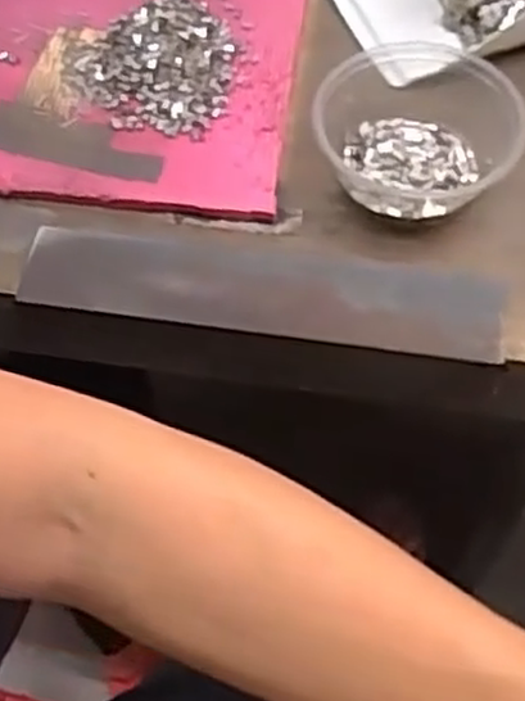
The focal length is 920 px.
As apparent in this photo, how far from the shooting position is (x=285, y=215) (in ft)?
1.653

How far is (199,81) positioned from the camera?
0.528m

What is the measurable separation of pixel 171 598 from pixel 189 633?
13mm

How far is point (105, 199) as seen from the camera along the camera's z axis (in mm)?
505

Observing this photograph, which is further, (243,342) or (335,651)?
(243,342)

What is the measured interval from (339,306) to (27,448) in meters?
0.206

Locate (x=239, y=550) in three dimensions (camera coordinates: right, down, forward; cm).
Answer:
(-0.8, 6.5, 31.7)

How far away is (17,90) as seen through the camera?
1.779ft

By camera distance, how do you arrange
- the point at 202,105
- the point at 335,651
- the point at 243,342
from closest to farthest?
the point at 335,651 → the point at 243,342 → the point at 202,105

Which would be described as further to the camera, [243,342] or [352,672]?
[243,342]

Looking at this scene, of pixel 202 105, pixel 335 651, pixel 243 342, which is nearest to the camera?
pixel 335 651

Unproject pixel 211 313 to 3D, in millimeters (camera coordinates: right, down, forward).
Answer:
(-27, -19, 469)

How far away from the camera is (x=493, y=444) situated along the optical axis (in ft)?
2.061

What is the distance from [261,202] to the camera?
49.9 centimetres

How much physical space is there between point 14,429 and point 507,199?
1.040 feet

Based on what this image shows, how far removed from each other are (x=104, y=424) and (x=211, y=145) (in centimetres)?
23.3

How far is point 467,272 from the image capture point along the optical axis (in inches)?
19.05

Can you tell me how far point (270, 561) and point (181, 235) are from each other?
234mm

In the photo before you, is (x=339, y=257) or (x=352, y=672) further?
(x=339, y=257)

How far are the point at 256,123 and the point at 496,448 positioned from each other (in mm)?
270

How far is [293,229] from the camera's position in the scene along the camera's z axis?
503 millimetres

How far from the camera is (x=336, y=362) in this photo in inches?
18.93

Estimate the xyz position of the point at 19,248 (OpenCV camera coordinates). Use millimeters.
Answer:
(-134, -57, 499)
